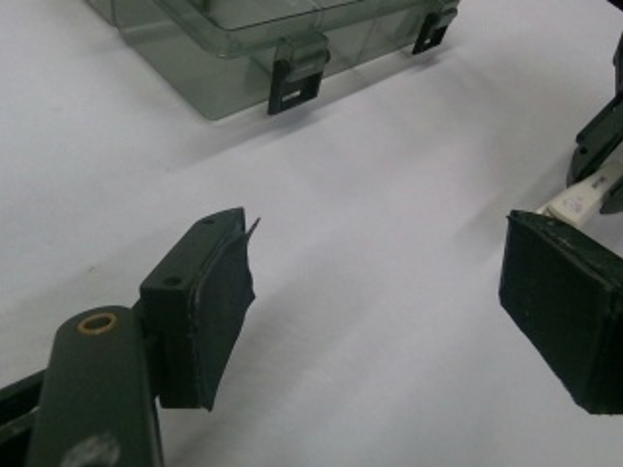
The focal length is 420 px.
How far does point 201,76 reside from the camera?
0.521ft

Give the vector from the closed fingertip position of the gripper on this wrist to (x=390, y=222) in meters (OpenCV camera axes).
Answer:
(0.017, -0.006, 0.062)

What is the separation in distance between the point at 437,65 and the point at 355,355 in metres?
0.197

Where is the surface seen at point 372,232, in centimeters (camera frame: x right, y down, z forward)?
(2.5, 0.0, 16.7)

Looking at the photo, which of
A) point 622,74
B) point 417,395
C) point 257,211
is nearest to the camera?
point 417,395

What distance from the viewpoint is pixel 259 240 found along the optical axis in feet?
0.495

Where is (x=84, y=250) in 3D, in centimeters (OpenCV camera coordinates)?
(-6.9, 0.5, 13.1)

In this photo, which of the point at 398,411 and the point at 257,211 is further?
the point at 257,211

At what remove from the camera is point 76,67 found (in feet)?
0.559

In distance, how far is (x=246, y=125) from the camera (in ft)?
0.590

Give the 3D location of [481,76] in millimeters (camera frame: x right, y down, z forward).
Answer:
(109, -101, 265)

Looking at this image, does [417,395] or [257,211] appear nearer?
[417,395]

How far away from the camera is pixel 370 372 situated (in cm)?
13.5

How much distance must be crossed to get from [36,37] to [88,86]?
3.2 centimetres

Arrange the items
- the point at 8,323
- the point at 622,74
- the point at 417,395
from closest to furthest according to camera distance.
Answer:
the point at 8,323
the point at 417,395
the point at 622,74

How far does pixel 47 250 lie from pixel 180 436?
0.220ft

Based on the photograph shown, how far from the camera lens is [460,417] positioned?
0.135 meters

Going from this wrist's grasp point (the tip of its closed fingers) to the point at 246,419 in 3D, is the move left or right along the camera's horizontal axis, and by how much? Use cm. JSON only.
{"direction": "left", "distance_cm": 3.4}

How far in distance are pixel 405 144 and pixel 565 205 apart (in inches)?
2.98

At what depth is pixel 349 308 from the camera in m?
0.146

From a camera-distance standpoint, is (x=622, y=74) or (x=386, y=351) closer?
(x=386, y=351)

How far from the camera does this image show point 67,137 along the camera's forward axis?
0.152 meters

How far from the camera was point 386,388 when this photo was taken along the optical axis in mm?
134

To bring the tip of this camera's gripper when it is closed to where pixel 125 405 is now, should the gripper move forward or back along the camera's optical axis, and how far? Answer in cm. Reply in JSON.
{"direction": "back", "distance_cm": 5.8}

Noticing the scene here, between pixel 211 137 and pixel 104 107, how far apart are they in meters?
0.040

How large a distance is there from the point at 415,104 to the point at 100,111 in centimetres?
15.2

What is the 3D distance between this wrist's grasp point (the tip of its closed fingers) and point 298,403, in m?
0.053
